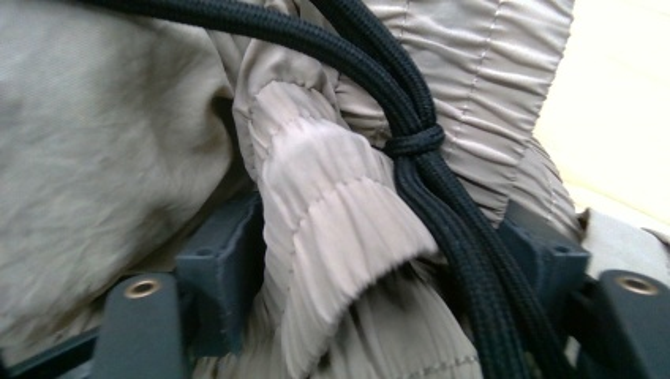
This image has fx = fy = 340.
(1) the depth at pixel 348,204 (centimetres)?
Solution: 7.0cm.
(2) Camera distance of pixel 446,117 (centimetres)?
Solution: 8.6cm.
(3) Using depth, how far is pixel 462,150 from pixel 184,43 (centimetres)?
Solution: 7.7cm.
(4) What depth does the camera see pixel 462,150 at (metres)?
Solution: 0.086m.
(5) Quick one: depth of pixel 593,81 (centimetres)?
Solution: 18.2cm.
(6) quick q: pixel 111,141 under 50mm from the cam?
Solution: No.
